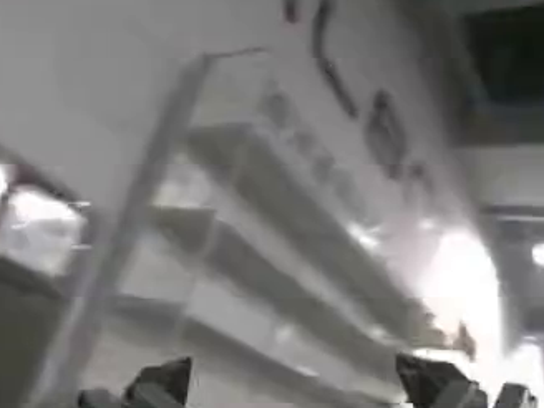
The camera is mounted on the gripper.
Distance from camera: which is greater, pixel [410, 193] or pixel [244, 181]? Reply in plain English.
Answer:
Pixel [410, 193] is deeper.
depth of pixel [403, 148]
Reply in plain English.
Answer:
4.04 metres from the camera.
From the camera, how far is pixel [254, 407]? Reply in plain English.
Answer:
Depth: 2.43 metres.
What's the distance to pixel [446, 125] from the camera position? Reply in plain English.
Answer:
The camera is 4.85 metres from pixel [446, 125].
